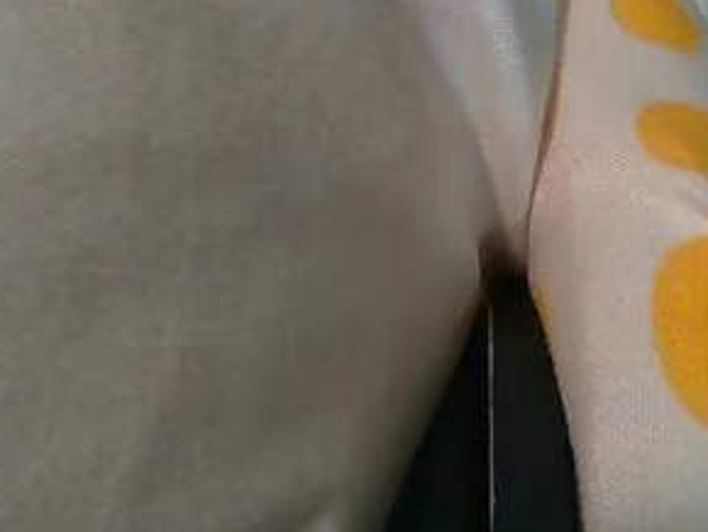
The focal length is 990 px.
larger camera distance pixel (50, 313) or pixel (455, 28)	pixel (455, 28)
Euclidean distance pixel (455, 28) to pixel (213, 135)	3 centimetres
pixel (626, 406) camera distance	7 centimetres
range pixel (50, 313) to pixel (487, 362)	3 centimetres
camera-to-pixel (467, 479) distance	7 centimetres
